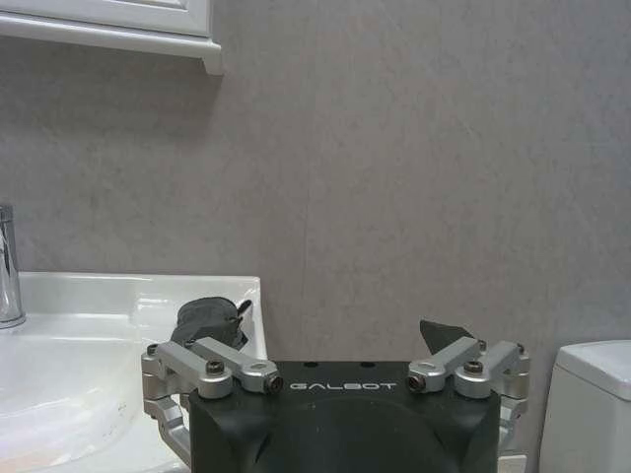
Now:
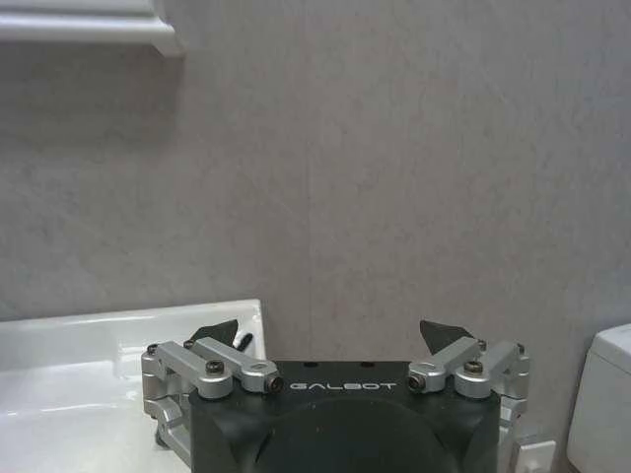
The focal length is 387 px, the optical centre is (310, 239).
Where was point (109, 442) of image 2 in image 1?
[120, 371]
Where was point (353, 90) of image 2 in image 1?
[350, 112]
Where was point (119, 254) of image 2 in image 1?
[148, 225]
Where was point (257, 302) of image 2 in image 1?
[258, 278]
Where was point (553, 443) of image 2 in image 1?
[524, 457]
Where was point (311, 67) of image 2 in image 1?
[318, 92]
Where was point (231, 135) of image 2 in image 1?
[250, 138]
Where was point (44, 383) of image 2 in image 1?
[70, 323]
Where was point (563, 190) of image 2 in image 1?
[525, 212]
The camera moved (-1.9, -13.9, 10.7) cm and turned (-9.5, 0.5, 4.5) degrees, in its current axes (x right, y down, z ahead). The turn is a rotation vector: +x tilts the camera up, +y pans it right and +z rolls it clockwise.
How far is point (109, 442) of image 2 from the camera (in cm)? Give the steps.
Same point in image 1: (120, 371)
Lens distortion: small
Without the rotation = (120, 371) rotated by (9.5, -0.5, -4.5) degrees = (132, 317)
Disparity in y = 317 − 442 = -125 px
Pixels from centre = 317 − 239 = 78 px
Depth = (focal length × move down − pixels from centre × move ahead) ÷ disparity = (387 × (-13.9) − 78 × 10.7) ÷ (-125) = (-5379.3 − 834.6) ÷ (-125) = -6213.9 ÷ (-125) = 49.7 cm
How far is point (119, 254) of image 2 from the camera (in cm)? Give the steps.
Same point in image 1: (148, 225)
Lens distortion: small
Without the rotation = (148, 225) rotated by (9.5, -0.5, -4.5) degrees = (138, 173)
Disparity in y = 173 − 254 = -81 px
Pixels from centre = 173 − 239 = -66 px
Depth = (focal length × move down − pixels from centre × move ahead) ÷ disparity = (387 × (-13.9) − (-66) × 10.7) ÷ (-81) = (-5379.3 − (-706.2)) ÷ (-81) = -4673.1 ÷ (-81) = 57.7 cm
